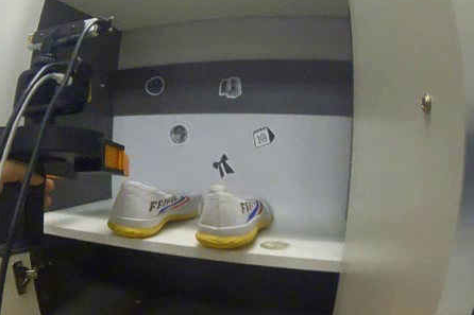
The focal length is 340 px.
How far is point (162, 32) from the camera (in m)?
0.629
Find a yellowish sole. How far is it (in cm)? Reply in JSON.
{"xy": [135, 232], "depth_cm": 42.2}
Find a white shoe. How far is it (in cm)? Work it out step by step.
Pixel: (234, 216)
Edge pixels: (201, 212), (258, 230)
Span in the image = √((258 - 201)² + (230 - 212)²) = 60 px
Physical span ≈ 6.8 cm
Distance = focal length · physical span / span in the image = 340 · 6.8 / 60 = 38.5 cm
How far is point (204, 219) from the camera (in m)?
0.386
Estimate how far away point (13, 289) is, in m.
0.455
